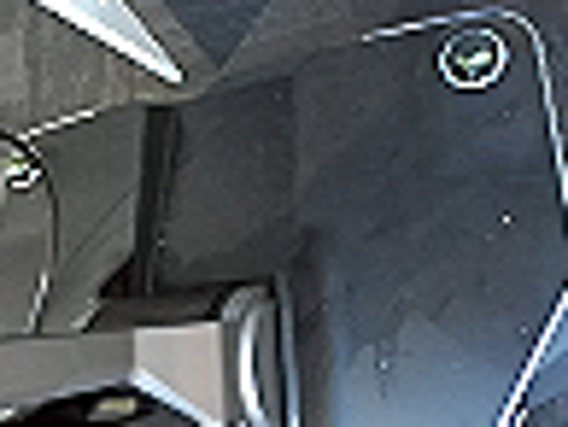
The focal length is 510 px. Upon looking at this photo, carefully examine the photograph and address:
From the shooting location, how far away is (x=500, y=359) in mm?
384

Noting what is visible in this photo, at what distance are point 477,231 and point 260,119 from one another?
281 millimetres

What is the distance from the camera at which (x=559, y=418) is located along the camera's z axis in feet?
2.064

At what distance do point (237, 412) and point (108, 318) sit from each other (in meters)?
0.150

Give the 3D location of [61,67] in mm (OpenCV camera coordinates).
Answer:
(-448, -296, 1055)

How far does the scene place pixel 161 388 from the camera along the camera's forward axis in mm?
326

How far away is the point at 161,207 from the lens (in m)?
0.597

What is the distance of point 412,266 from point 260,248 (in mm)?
164

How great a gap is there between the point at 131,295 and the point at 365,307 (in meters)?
0.258

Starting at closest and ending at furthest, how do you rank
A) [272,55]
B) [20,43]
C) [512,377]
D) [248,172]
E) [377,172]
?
[512,377], [377,172], [248,172], [272,55], [20,43]

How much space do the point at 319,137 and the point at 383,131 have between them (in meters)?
0.065

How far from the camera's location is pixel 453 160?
1.439 feet

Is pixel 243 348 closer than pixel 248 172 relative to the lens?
Yes

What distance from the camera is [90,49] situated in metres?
1.028

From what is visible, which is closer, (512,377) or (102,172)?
(512,377)

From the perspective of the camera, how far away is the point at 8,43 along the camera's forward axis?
112.6 centimetres

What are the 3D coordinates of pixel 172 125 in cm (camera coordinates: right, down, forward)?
(-13.6, -10.8, 63.7)

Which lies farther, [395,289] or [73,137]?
[73,137]

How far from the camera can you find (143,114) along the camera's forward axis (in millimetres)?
613

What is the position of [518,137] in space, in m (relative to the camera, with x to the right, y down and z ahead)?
(0.197, -0.064, 0.420)

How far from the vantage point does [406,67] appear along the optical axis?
0.480 meters

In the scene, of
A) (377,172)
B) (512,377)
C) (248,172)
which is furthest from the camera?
(248,172)

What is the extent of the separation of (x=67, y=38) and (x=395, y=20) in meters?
0.673
